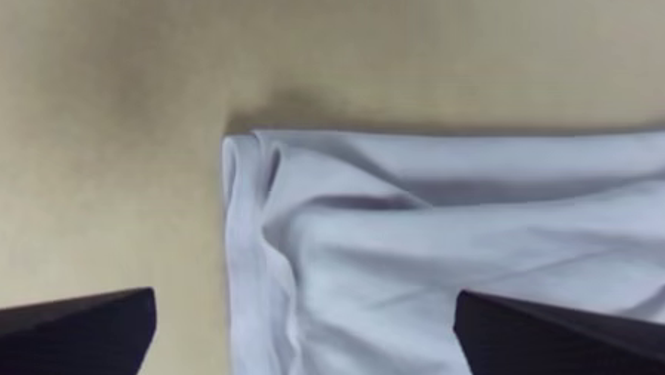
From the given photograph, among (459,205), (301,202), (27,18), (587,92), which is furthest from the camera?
(587,92)

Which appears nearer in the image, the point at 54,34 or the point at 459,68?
the point at 54,34

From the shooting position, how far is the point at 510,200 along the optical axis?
250 millimetres

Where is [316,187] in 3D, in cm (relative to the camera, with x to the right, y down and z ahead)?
(-0.6, 0.0, 19.5)

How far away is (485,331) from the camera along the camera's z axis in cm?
9.7

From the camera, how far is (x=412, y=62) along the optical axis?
224 millimetres

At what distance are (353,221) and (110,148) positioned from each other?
0.10m

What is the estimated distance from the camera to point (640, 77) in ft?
1.14

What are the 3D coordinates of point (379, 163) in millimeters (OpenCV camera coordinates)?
(20, -10, 211)

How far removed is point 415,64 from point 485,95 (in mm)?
46

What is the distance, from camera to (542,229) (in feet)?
0.84

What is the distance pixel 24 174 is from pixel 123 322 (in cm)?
8.5

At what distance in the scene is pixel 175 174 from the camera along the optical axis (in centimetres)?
16.9

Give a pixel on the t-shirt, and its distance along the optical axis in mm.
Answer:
[397,285], 210 mm

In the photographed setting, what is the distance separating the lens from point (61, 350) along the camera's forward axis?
0.07 metres

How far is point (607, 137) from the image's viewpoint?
1.004 ft

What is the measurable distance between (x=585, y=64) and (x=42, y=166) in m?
0.31

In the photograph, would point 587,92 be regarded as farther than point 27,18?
Yes
